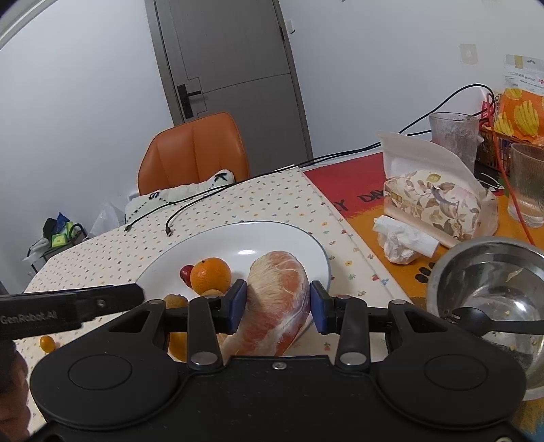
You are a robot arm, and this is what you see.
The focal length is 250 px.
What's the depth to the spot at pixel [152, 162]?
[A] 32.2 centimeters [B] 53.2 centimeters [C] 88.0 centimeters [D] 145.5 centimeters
C

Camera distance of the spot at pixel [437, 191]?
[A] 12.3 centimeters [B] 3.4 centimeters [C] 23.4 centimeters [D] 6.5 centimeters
C

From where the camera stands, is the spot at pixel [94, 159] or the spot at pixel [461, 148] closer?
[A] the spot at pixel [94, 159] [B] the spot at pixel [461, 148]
B

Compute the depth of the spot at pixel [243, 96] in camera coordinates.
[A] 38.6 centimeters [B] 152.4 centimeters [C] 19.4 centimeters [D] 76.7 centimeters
B

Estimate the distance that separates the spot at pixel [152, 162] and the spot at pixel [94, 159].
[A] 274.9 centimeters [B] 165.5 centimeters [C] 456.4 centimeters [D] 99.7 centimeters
D

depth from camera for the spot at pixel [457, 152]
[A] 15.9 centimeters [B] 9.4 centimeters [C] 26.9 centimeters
C

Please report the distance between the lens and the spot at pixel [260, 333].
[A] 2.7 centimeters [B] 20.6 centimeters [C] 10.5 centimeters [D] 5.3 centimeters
C

